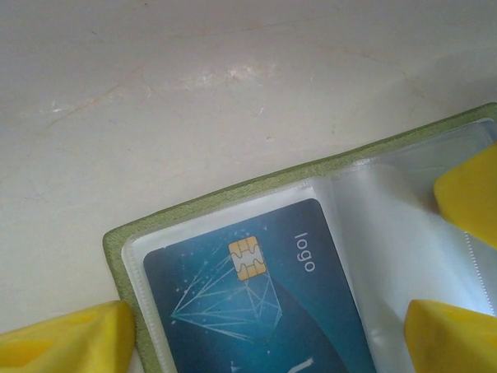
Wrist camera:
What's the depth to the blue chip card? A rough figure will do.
9 cm
